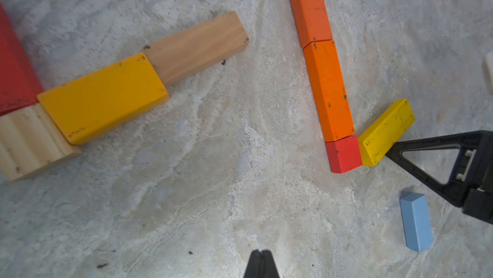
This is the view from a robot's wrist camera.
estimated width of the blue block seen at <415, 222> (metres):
0.03
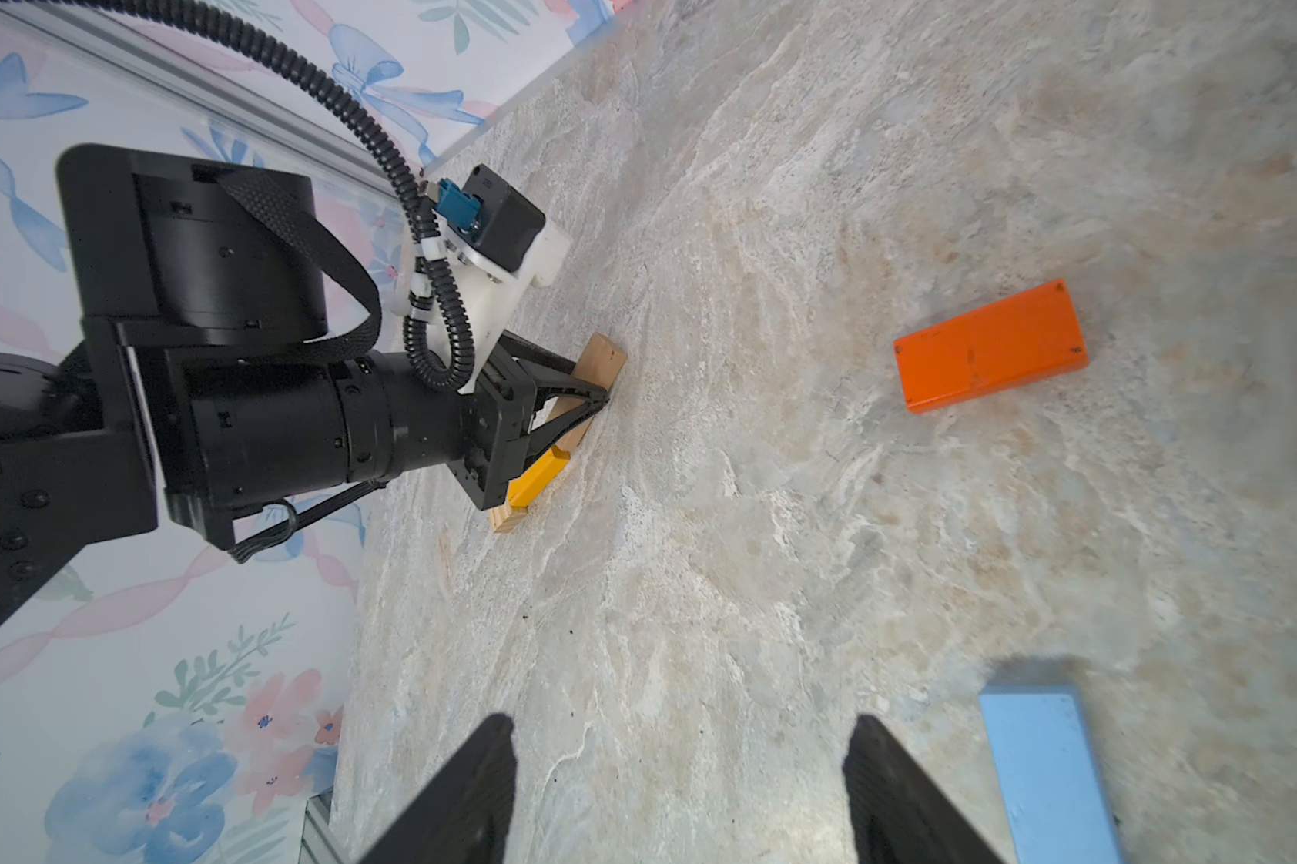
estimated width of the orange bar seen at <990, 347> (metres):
0.03
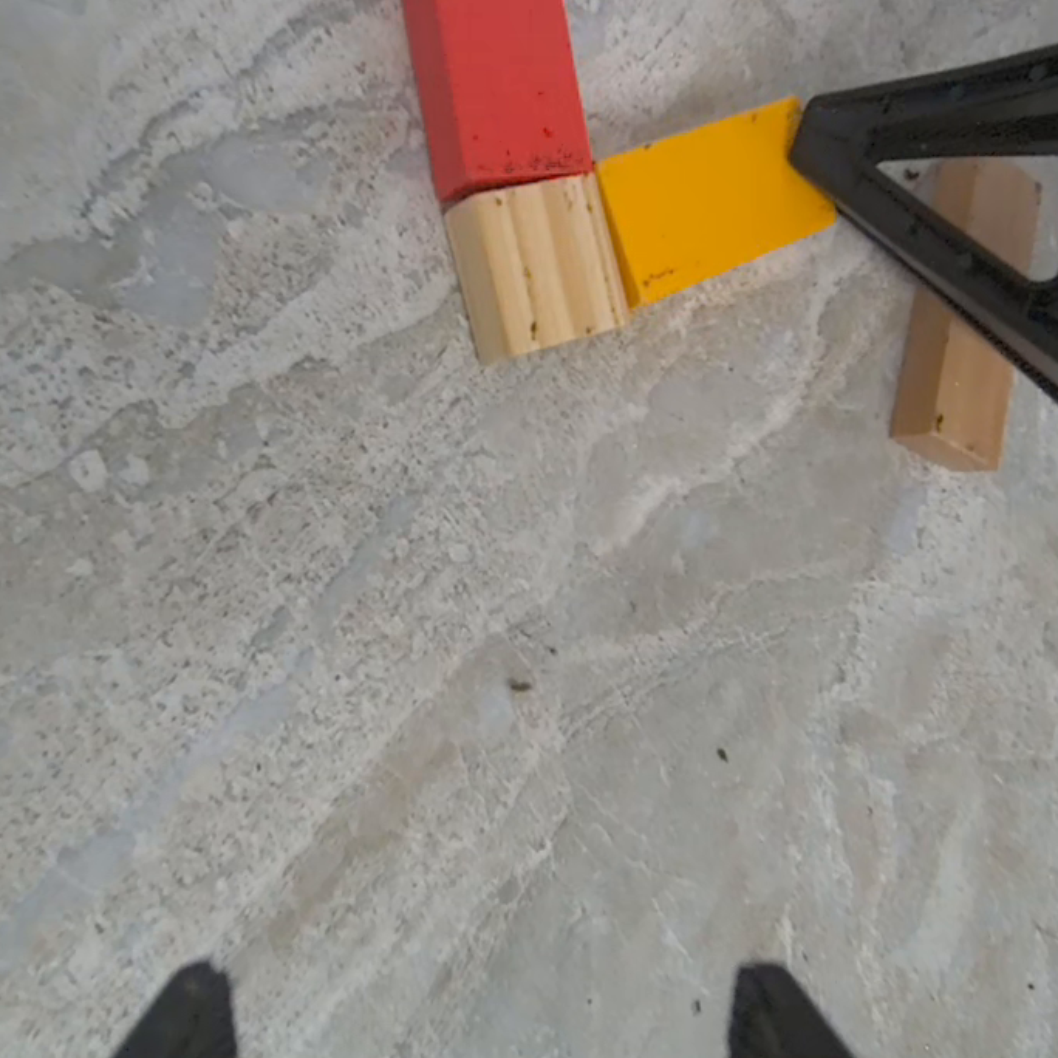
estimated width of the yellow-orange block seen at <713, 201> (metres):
0.03
